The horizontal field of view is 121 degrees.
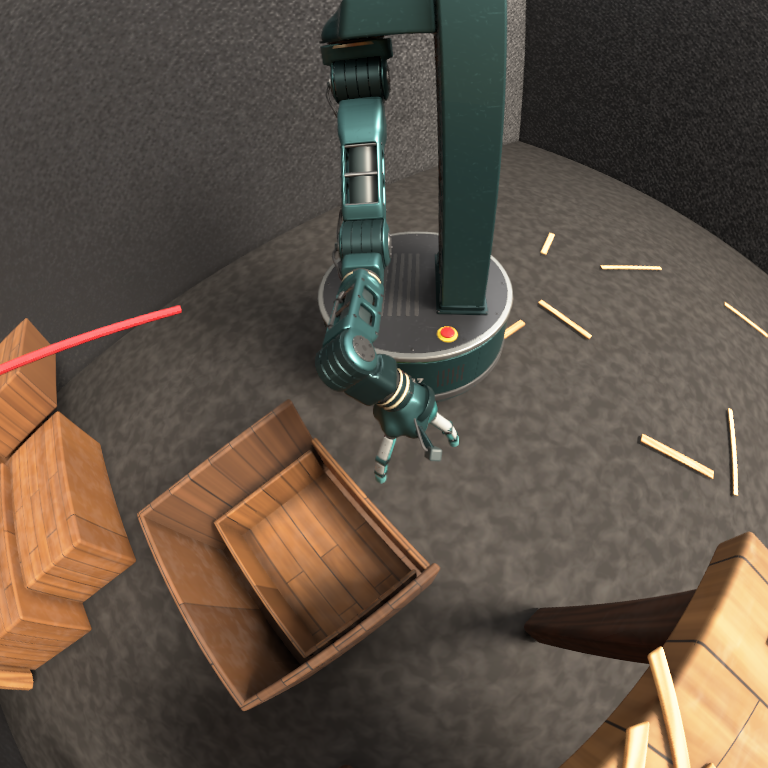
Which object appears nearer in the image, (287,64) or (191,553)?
(191,553)

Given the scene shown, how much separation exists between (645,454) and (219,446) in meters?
1.25

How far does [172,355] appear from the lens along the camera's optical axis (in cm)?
123.6

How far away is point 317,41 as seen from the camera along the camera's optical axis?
3.407 feet

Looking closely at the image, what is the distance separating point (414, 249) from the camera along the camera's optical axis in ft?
3.40

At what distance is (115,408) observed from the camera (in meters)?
1.12

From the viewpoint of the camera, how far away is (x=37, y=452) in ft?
2.45

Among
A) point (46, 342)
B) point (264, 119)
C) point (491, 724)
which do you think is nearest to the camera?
point (491, 724)

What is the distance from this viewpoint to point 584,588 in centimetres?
67.9

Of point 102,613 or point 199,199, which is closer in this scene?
point 102,613

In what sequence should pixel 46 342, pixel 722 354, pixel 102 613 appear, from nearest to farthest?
pixel 102 613 → pixel 46 342 → pixel 722 354

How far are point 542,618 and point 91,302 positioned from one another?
183.7cm

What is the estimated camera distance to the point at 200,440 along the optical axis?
1012 mm

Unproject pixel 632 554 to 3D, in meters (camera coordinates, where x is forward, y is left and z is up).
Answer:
(0.701, -0.631, -0.433)

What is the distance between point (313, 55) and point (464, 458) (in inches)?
66.34

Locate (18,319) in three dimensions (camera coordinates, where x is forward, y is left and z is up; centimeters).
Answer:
(91.4, 147.3, 26.0)

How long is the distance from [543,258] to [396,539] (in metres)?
1.27

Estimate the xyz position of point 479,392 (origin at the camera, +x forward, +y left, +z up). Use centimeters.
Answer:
(102.3, -27.5, -2.5)

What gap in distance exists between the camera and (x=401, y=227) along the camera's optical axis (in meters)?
1.56

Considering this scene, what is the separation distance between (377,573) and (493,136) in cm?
87.9

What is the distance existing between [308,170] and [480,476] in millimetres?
1512

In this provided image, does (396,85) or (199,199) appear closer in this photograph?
(199,199)

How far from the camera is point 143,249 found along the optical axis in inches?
47.18
